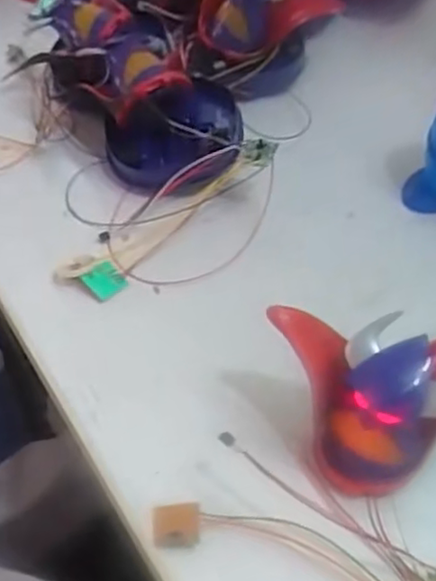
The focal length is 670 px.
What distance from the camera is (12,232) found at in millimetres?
495

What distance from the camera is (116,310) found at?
0.44 meters

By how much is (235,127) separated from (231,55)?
9.9 centimetres

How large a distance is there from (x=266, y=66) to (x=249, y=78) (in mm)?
21

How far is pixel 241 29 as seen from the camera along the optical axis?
0.59 m

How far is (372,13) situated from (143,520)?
59.4 centimetres

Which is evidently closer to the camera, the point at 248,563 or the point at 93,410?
the point at 248,563

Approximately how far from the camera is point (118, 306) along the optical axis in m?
0.45

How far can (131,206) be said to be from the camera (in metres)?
0.50

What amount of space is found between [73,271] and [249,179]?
5.54 inches

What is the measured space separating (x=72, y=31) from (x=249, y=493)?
0.41 meters

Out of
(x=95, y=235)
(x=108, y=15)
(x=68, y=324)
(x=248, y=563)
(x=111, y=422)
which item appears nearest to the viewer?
(x=248, y=563)

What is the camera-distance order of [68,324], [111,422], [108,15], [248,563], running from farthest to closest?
[108,15] > [68,324] > [111,422] > [248,563]

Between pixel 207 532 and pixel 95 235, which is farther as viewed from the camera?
pixel 95 235

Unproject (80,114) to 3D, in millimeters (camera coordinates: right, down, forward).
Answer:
(-112, -141, 570)

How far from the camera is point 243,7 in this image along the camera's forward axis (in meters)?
0.59

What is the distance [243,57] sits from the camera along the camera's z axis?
58.9 cm

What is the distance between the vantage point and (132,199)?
50.1 cm

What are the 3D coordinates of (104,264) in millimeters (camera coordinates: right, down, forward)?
(-76, -17, 457)

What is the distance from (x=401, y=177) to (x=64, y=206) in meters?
0.26

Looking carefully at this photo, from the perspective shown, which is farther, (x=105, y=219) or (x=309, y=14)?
(x=309, y=14)

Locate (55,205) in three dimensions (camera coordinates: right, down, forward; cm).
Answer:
(-12.1, -6.1, 51.1)

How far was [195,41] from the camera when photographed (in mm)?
612
